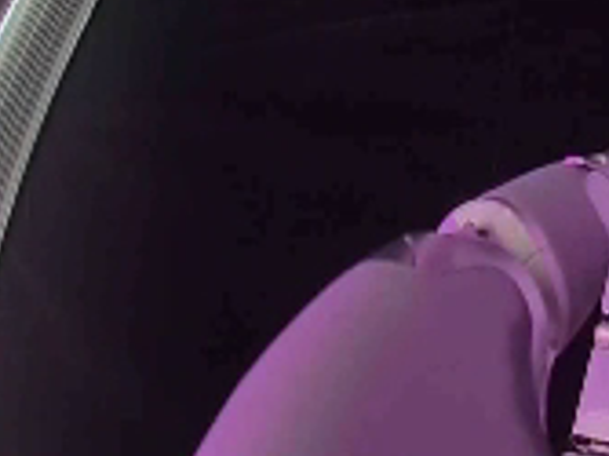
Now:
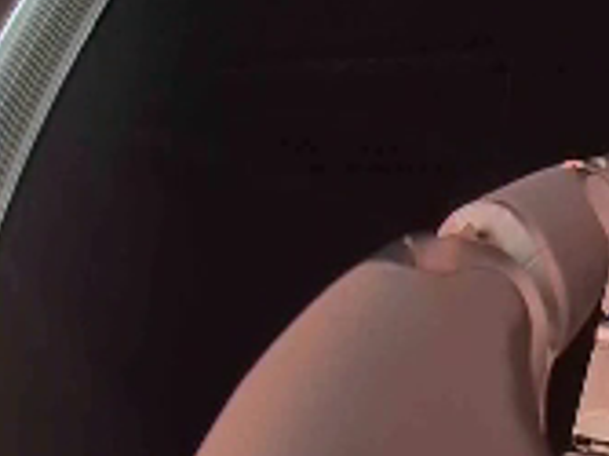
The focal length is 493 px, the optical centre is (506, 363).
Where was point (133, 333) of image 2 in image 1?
[147, 313]
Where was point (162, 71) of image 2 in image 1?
[162, 51]
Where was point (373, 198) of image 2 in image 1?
[382, 155]
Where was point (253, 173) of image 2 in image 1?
[259, 142]
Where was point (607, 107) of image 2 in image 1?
out of view
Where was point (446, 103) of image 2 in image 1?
[451, 56]
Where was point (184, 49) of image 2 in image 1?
[183, 27]
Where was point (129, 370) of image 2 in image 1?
[145, 349]
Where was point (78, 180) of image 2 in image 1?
[84, 169]
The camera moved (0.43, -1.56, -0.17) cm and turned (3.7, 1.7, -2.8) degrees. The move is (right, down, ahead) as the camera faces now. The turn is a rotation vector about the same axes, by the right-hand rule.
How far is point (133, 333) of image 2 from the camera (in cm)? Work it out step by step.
In image 1: (147, 313)
Lens distortion: too large to triangulate
Estimated depth ≈ 80.9 cm
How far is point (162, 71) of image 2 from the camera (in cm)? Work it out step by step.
In image 1: (162, 51)
Lens distortion: too large to triangulate
Estimated depth ≈ 95.5 cm
